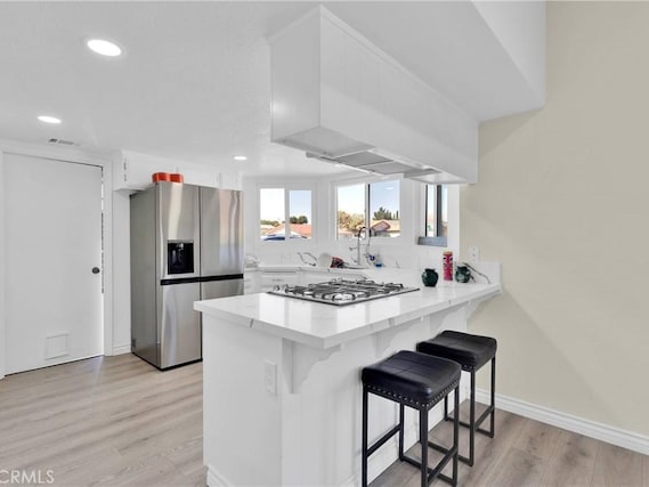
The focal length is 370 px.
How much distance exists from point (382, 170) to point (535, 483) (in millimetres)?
1852

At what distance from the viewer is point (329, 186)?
17.2ft

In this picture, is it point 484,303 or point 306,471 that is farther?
point 484,303

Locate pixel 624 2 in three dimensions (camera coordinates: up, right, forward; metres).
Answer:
(1.42, 1.76, 2.17)

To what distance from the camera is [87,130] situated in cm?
303

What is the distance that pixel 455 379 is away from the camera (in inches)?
68.3

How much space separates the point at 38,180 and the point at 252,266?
2443 millimetres

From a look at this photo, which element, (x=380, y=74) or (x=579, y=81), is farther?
(x=579, y=81)

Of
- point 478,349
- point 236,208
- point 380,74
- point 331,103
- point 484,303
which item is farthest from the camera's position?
point 236,208

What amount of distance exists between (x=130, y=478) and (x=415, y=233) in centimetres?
349

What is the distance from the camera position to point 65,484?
1842 millimetres

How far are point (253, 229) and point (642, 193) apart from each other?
4.27 meters

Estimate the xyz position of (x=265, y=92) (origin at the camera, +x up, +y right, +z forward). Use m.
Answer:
(0.97, -0.38, 2.34)

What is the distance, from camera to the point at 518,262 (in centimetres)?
261

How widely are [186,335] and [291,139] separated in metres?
2.73

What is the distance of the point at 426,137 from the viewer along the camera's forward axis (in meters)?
2.12

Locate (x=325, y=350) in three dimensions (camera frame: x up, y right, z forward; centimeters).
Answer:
(-42, 0, 144)

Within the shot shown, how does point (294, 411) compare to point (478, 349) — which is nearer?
point (294, 411)

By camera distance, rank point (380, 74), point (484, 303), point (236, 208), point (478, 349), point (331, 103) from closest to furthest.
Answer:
point (331, 103) → point (380, 74) → point (478, 349) → point (484, 303) → point (236, 208)

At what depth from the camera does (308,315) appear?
1599mm

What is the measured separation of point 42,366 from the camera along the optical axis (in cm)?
353

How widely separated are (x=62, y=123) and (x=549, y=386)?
4.08m

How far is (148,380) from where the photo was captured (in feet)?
10.6
